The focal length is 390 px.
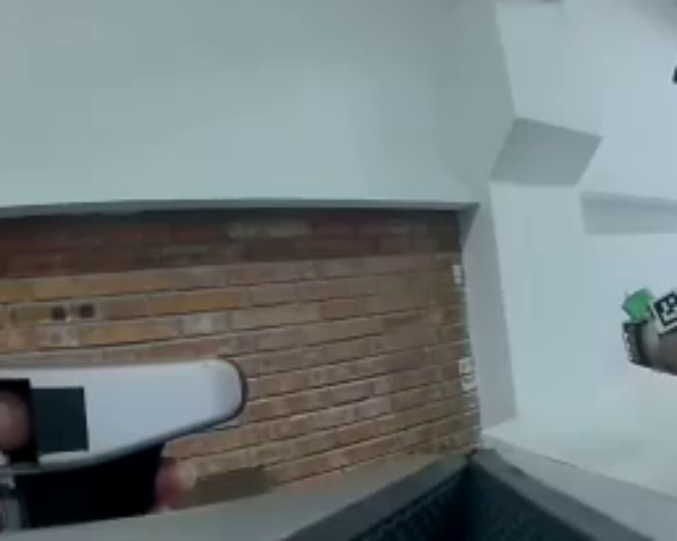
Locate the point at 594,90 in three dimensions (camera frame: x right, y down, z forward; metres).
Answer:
(0.795, -0.600, 1.030)

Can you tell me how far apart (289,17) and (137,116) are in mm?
467

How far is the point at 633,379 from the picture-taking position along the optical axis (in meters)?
1.056

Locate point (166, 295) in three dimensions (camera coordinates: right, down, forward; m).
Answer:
(-0.416, 0.060, 0.989)

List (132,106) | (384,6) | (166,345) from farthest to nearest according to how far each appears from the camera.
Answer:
(384,6) → (166,345) → (132,106)

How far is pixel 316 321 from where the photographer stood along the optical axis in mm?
1081

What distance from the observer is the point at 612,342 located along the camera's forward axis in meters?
1.138

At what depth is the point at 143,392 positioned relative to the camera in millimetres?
138

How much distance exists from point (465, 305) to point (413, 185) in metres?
0.433

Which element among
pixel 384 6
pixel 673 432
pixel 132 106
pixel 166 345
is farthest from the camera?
pixel 384 6

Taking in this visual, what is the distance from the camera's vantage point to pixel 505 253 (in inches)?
41.36

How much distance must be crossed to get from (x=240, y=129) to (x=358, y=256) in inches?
17.79

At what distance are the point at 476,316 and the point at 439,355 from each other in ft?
0.547

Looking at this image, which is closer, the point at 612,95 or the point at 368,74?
the point at 368,74

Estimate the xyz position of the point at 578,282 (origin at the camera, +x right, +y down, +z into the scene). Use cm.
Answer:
(76.0, 4.4, 111.5)

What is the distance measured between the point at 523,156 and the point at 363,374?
30.46 inches

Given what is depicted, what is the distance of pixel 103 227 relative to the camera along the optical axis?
958 mm

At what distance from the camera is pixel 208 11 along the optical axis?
0.934 meters

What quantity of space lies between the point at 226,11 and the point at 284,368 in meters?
0.919

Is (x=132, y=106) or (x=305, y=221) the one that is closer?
(x=132, y=106)

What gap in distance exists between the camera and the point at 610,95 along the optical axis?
136.5cm

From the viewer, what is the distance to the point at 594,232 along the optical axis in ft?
4.605

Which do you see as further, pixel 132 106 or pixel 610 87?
pixel 610 87
